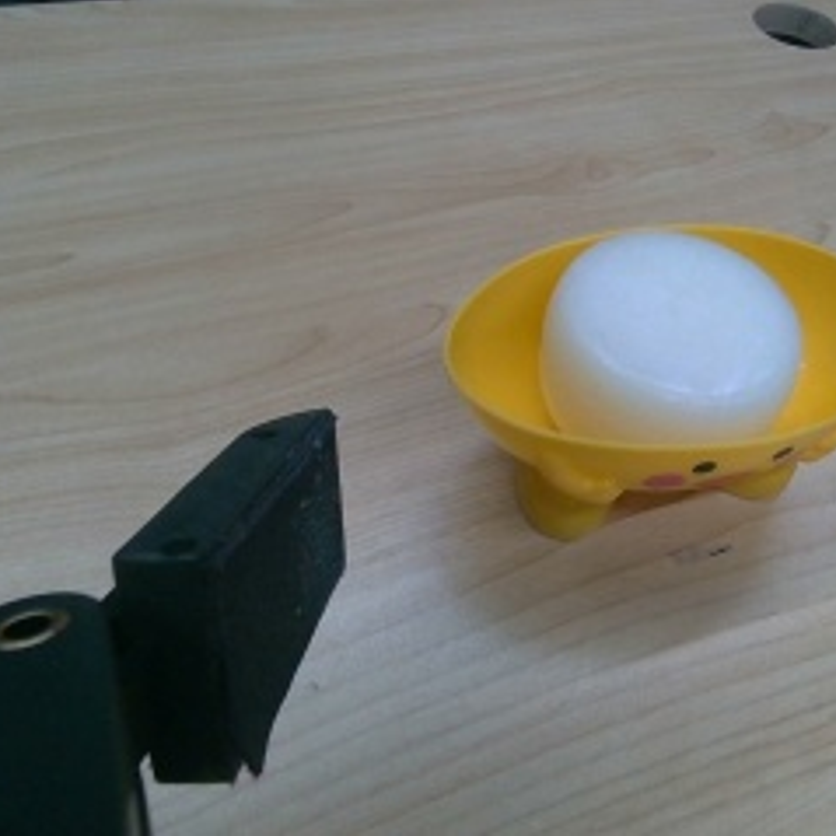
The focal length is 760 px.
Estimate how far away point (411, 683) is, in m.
0.19
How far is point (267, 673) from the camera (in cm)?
7.5
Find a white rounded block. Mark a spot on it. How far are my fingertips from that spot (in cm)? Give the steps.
Where the fingertips would meet: pixel (593, 467), depth ≈ 11.4 cm
White rounded block: pixel (673, 334), depth ≈ 18.2 cm
Ahead = object depth - fingertip depth = 18.2 - 11.4 = 6.8 cm
Right of the fingertips ≈ 2.5 cm
Down from the fingertips ≈ -2.7 cm
Straight-line distance = √(ahead² + right² + down²) = √(6.8² + 2.5² + (-2.7)²) = 7.7 cm
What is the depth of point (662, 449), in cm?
17.1
